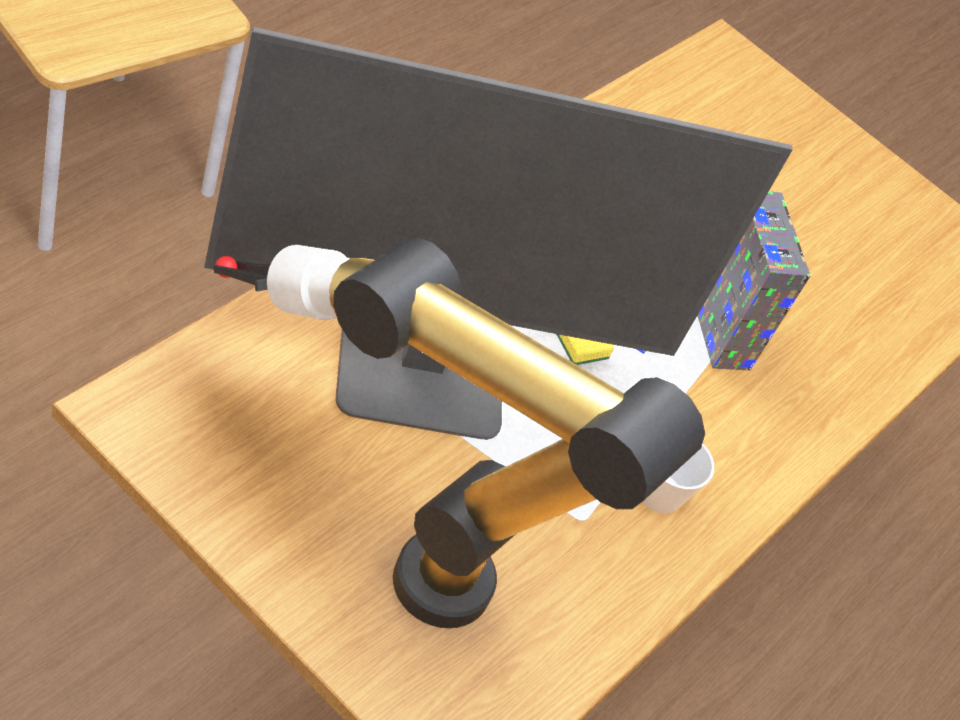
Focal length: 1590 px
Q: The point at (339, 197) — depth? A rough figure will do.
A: Depth: 1.8 meters.
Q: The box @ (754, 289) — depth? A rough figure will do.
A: Depth: 2.1 meters.
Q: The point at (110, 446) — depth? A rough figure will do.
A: Depth: 1.9 meters.
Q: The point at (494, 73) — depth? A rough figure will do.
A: Depth: 3.9 meters.
